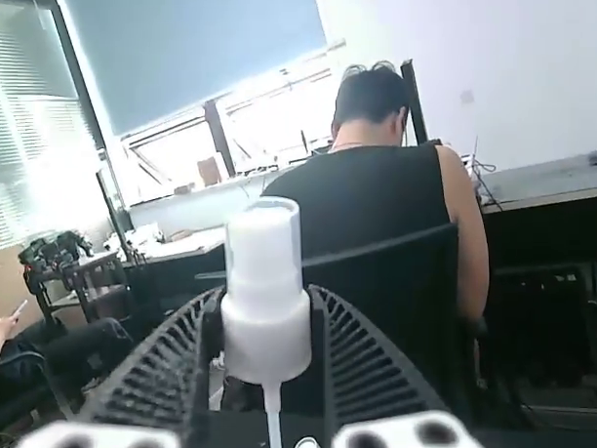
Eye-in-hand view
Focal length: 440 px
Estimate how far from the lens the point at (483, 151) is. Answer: Close to 1649 mm.
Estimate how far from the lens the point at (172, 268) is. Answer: Close to 2106 mm.
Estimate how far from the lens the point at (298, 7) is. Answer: Close to 1880 mm.
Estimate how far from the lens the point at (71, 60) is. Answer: Close to 2673 mm.
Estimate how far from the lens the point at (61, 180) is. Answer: Close to 2679 mm.
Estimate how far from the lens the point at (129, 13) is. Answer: Close to 2357 mm.
